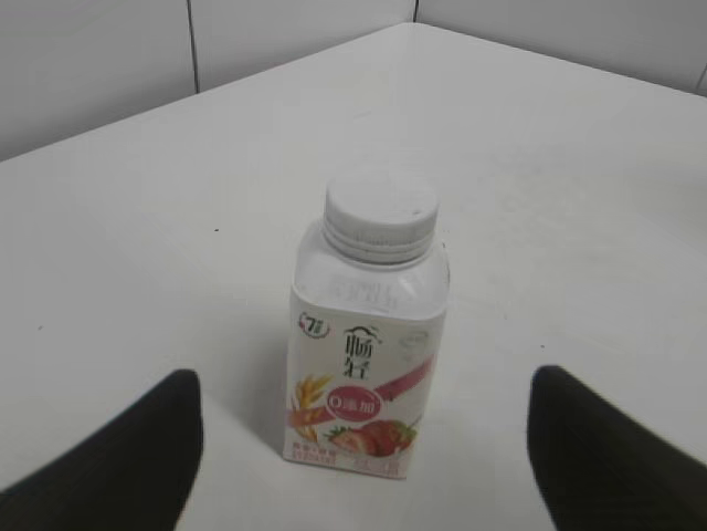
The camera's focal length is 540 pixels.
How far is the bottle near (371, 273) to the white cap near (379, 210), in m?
Around 0.02 m.

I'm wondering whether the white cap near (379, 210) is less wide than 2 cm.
No.

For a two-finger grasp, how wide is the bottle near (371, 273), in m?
Around 0.05 m.

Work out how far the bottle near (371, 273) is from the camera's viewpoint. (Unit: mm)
Around 179 mm.

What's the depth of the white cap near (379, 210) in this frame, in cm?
Around 18 cm.

